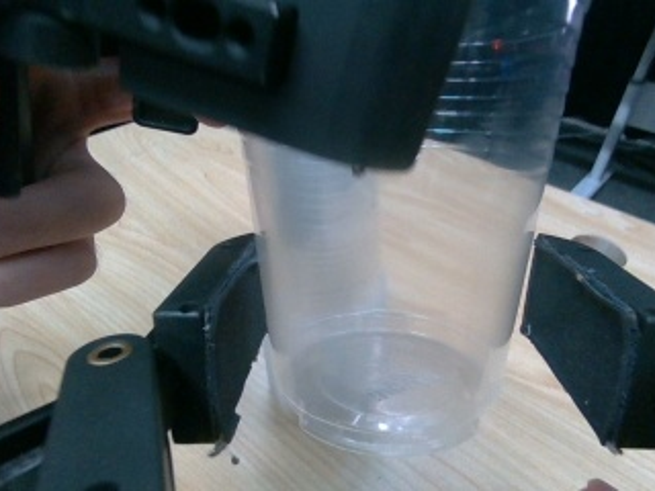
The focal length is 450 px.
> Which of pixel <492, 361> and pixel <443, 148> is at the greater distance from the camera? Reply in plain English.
Pixel <492, 361> is deeper.
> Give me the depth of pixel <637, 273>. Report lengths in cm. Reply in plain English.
It's 37.3 centimeters away.
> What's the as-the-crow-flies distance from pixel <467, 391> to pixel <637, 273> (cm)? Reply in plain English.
They're about 37.8 centimeters apart.
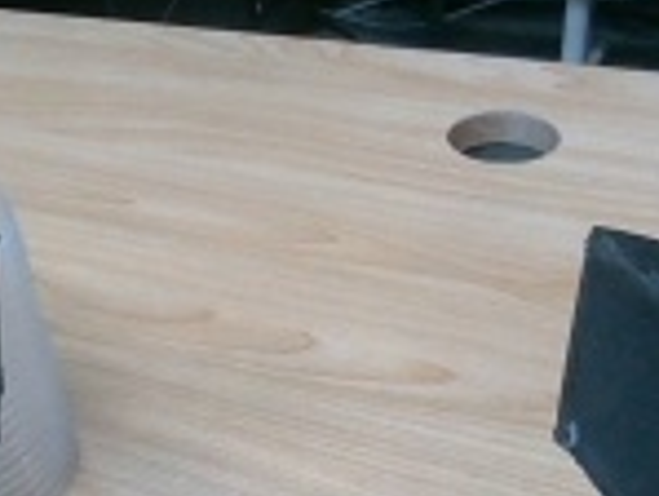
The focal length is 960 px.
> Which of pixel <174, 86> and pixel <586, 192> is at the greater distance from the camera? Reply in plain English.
Pixel <174, 86> is deeper.
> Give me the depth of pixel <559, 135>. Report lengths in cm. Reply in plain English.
It's 46.2 centimeters away.
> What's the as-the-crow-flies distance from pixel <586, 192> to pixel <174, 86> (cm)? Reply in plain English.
They're about 23.0 centimeters apart.
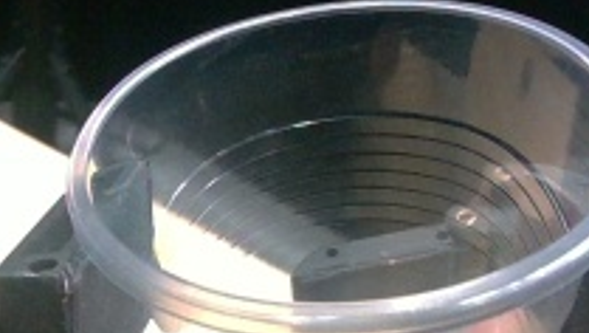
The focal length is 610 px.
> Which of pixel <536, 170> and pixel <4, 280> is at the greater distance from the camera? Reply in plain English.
Pixel <536, 170> is deeper.
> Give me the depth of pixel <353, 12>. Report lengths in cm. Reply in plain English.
It's 13.3 centimeters away.
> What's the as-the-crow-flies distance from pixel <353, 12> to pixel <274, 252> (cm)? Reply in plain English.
They're about 5.7 centimeters apart.
